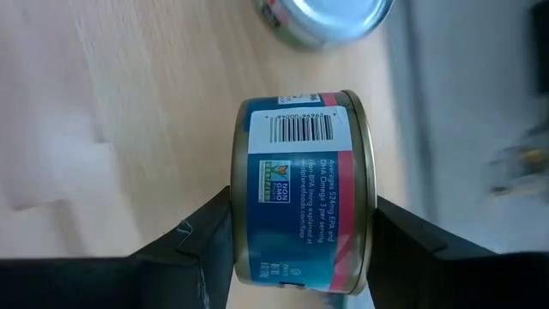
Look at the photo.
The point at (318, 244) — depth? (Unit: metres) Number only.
0.084
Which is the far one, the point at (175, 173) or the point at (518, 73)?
point at (518, 73)
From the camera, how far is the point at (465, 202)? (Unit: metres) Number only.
1.769
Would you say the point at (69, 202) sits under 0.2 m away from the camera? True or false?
false
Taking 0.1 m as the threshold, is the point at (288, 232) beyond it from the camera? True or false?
false
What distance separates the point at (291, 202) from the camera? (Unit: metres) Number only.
0.084
